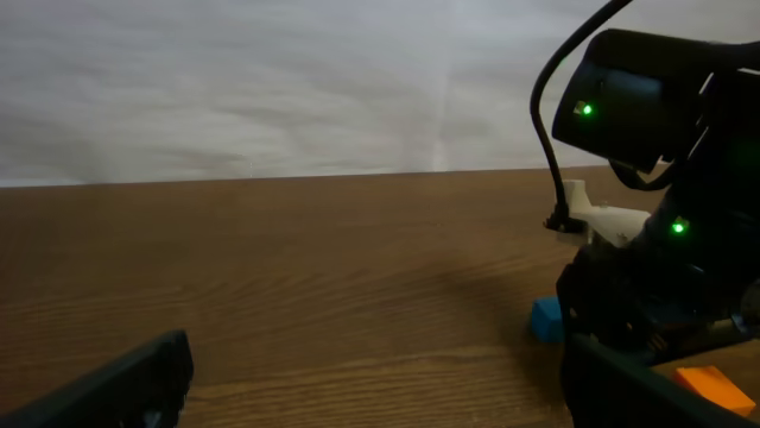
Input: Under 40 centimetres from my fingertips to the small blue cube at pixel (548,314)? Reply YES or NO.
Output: YES.
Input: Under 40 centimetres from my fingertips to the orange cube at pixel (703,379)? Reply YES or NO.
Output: YES.
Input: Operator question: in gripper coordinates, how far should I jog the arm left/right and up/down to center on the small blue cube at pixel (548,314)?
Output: Right 14.3 centimetres, down 15.6 centimetres.
